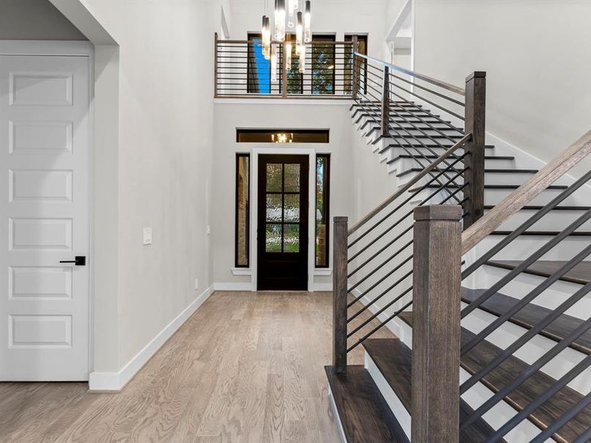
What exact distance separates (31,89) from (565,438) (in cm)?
329

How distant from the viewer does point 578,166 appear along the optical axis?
10.8ft

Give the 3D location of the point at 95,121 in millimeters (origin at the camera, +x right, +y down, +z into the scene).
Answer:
(-1299, -650, 2475)

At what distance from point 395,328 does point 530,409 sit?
2.81 m

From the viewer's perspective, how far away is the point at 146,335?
3.02m

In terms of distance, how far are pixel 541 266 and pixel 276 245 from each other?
4.35 meters

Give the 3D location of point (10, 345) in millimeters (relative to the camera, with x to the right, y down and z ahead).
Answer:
(-1912, 830, 2539)

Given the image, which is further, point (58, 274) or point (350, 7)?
point (350, 7)

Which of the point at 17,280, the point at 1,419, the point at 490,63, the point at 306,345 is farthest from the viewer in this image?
the point at 490,63

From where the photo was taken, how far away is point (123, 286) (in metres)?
2.60

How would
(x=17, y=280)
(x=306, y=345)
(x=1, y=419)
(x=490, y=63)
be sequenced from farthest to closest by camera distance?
(x=490, y=63)
(x=306, y=345)
(x=17, y=280)
(x=1, y=419)

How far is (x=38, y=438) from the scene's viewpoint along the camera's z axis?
192cm

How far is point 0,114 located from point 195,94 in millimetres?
2495

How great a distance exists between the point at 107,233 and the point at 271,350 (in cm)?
166

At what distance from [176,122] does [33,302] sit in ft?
6.97

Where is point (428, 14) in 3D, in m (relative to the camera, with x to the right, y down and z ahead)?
(1.84, -2.86, 5.41)

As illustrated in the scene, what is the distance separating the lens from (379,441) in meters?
1.68

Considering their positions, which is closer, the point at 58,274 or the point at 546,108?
the point at 58,274

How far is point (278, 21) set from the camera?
3.84m

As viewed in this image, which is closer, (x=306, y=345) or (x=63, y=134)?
(x=63, y=134)

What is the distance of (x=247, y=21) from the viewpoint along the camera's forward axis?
7.49 meters

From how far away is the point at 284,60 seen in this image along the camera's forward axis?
5799mm

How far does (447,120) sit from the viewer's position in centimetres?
505
